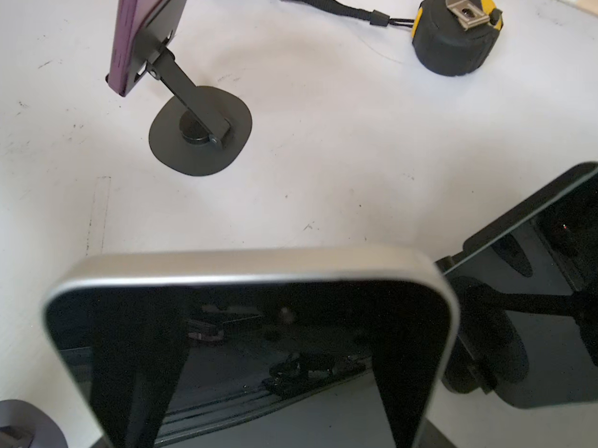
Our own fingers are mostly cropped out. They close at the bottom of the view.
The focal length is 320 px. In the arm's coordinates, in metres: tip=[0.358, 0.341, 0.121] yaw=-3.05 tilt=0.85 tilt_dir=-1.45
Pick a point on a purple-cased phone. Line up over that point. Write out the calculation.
Purple-cased phone: at (129, 22)
Going straight down, the gripper lands at: (275, 410)
Offset right in the image ~ -0.064 m
Offset up in the image ~ 0.158 m
Image right, in the arm's axes = (cos(yaw), sin(yaw)) = (cos(-3.05), sin(-3.05)) = (-0.996, -0.091)
Image up, in the arm's axes = (-sin(yaw), cos(yaw)) = (0.091, -0.996)
Move = offset right * image right + offset up * image up = -0.064 * (-0.996, -0.091) + 0.158 * (0.091, -0.996) = (0.078, -0.152) m
New position = tip + move = (0.358, 0.341) + (0.078, -0.152) = (0.436, 0.189) m
Length of the move = sqrt(0.078**2 + (-0.152)**2) = 0.171 m
Lined up before moving (within 0.02 m)? 0.171 >= 0.02, so no
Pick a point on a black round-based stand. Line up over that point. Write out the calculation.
Black round-based stand: at (199, 132)
Going straight down, the gripper lands at: (275, 410)
Offset right in the image ~ -0.060 m
Offset up in the image ~ 0.193 m
Image right, in the arm's axes = (cos(yaw), sin(yaw)) = (cos(-3.05), sin(-3.05)) = (-0.996, -0.091)
Image up, in the arm's axes = (-sin(yaw), cos(yaw)) = (0.091, -0.996)
Move = offset right * image right + offset up * image up = -0.060 * (-0.996, -0.091) + 0.193 * (0.091, -0.996) = (0.077, -0.187) m
New position = tip + move = (0.358, 0.341) + (0.077, -0.187) = (0.435, 0.154) m
Length of the move = sqrt(0.077**2 + (-0.187)**2) = 0.202 m
Lined up before moving (within 0.02 m)? 0.202 >= 0.02, so no
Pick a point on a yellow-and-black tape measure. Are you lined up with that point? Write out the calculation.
Yellow-and-black tape measure: at (452, 28)
Going straight down, the gripper lands at: (275, 410)
Offset right in the image ~ 0.141 m
Offset up in the image ~ 0.255 m
Image right, in the arm's axes = (cos(yaw), sin(yaw)) = (cos(-3.05), sin(-3.05)) = (-0.996, -0.091)
Image up, in the arm's axes = (-sin(yaw), cos(yaw)) = (0.091, -0.996)
Move = offset right * image right + offset up * image up = 0.141 * (-0.996, -0.091) + 0.255 * (0.091, -0.996) = (-0.117, -0.267) m
New position = tip + move = (0.358, 0.341) + (-0.117, -0.267) = (0.241, 0.074) m
Length of the move = sqrt((-0.117)**2 + (-0.267)**2) = 0.292 m
Lined up (within 0.02 m)? 0.292 >= 0.02, so no
